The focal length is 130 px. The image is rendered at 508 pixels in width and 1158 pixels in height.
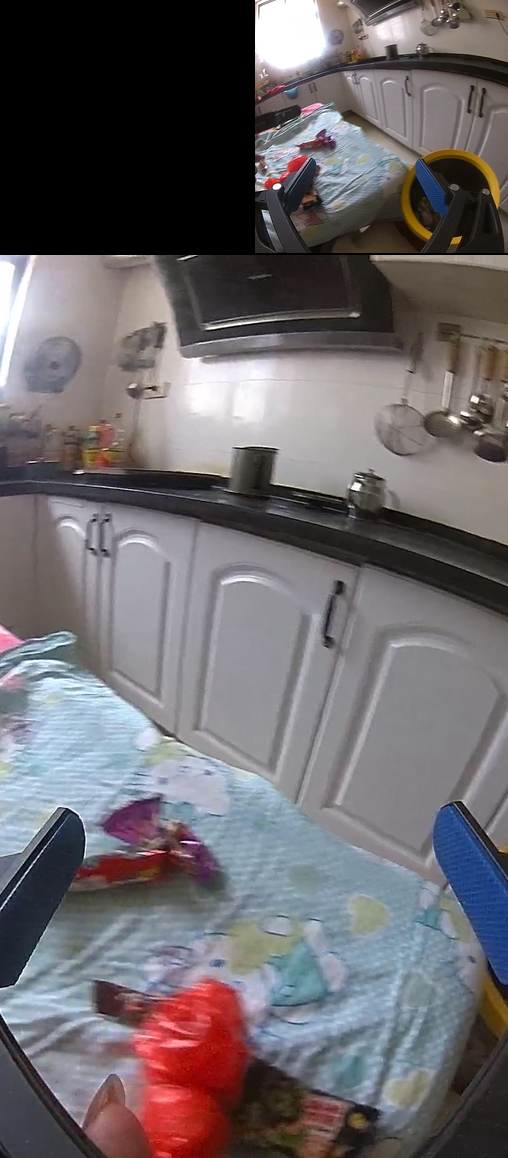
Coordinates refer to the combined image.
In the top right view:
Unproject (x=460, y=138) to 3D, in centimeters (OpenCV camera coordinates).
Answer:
(41.5, 6.2, 58.6)

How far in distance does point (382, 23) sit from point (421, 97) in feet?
4.28

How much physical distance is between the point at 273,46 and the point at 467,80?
2487 millimetres

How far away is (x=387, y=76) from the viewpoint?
0.88 metres

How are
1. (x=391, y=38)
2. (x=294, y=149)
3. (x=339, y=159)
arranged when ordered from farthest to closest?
(x=391, y=38), (x=294, y=149), (x=339, y=159)

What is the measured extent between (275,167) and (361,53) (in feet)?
6.39

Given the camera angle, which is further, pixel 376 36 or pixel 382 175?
pixel 376 36

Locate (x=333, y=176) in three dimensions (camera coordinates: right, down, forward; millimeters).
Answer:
(-111, 118, 274)

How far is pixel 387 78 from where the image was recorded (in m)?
0.90

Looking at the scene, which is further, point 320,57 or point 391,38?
point 320,57

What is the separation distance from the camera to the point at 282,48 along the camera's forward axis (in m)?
1.34

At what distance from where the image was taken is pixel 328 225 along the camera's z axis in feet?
0.56

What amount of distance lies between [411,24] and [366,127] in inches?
51.48

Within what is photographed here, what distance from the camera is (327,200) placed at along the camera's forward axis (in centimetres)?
21.5

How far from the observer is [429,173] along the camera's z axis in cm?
9.1

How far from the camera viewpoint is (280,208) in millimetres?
42

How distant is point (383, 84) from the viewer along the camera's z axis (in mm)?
953
